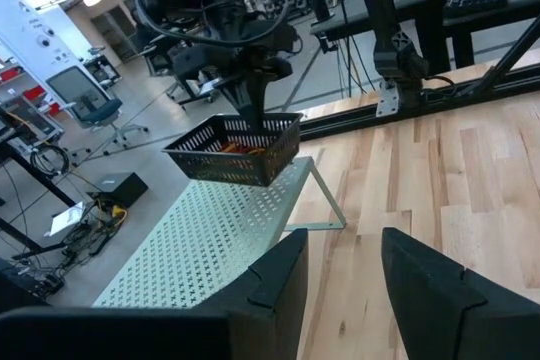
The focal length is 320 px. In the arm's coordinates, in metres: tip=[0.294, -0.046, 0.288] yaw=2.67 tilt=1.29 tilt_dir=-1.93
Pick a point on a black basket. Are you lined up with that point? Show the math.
Black basket: pixel (244, 169)
Spot straight below the gripper: below the picture
Error right in the picture ≈ -0.139 m
Error up in the picture ≈ 0.235 m
Picture right, in the arm's axes = (cos(yaw), sin(yaw)) = (cos(2.67), sin(2.67)) = (-0.891, 0.454)
Picture up, in the arm's axes = (-sin(yaw), cos(yaw)) = (-0.454, -0.891)
Move = error right · picture right + error up · picture up = -0.139 · (-0.891, 0.454) + 0.235 · (-0.454, -0.891) = (0.017, -0.272) m
New position = tip + move = (0.294, -0.046) + (0.017, -0.272) = (0.311, -0.318) m
Distance to move = √(0.017² + (-0.272)²) = 0.273 m
Lined up (within 0.02 m)? 0.273 ≥ 0.02, so no
